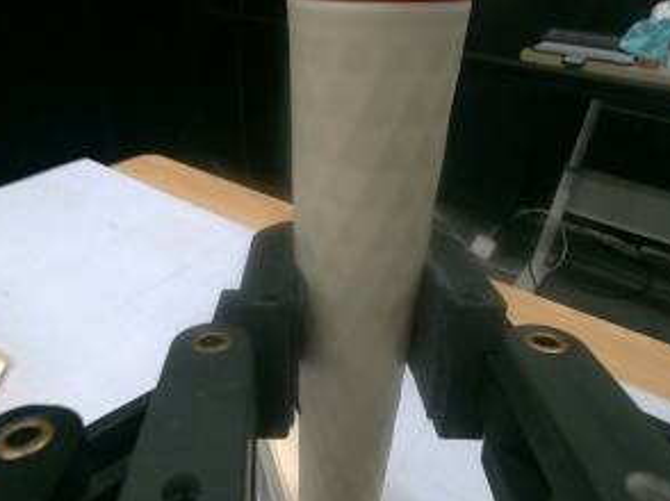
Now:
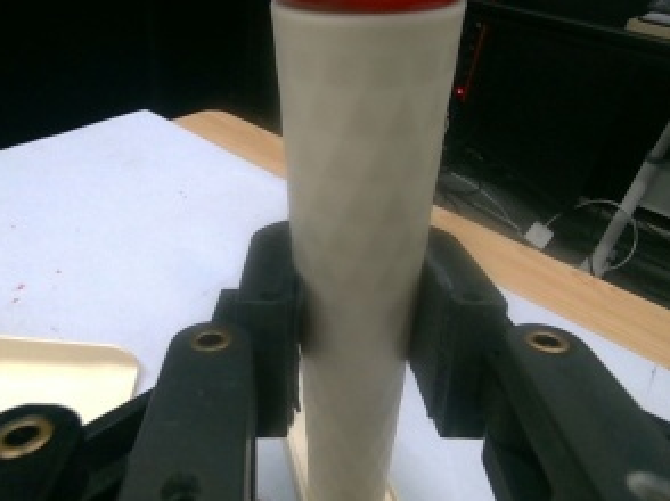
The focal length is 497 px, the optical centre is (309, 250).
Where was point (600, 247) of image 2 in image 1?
[537, 253]
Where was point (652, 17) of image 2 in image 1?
[544, 46]
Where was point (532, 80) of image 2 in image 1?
[462, 105]
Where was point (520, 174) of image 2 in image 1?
[462, 191]
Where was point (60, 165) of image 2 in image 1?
[9, 210]
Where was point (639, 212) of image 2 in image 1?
[568, 218]
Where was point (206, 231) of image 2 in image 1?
[132, 254]
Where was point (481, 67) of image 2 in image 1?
hidden
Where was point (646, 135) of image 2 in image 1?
[564, 148]
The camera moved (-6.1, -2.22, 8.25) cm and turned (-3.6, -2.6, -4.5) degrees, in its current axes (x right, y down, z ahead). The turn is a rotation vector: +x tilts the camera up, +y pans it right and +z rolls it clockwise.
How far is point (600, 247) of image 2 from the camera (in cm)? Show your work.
In image 1: (537, 253)
Lens distortion: small
Without the rotation = (537, 253) rotated by (3.6, 2.6, 4.5) degrees = (565, 241)
Shift in x = 565 - 600 = -35 px
Pixels from centre = 565 - 309 = 256 px
Depth = (focal length * move right - pixels from centre * move ahead) / shift = (497 * (-6.1) - 256 * 8.25) / (-35) = (-3031.7 - 2112) / (-35) = -5143.7 / (-35) = 147.0 cm
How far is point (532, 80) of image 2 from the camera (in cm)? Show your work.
In image 1: (462, 105)
Lens distortion: small
Without the rotation = (462, 105) rotated by (3.6, 2.6, 4.5) degrees = (503, 82)
Shift in x = 503 - 532 = -29 px
Pixels from centre = 503 - 309 = 194 px
Depth = (focal length * move right - pixels from centre * move ahead) / shift = (497 * (-6.1) - 194 * 8.25) / (-29) = (-3031.7 - 1600.5) / (-29) = -4632.2 / (-29) = 159.7 cm
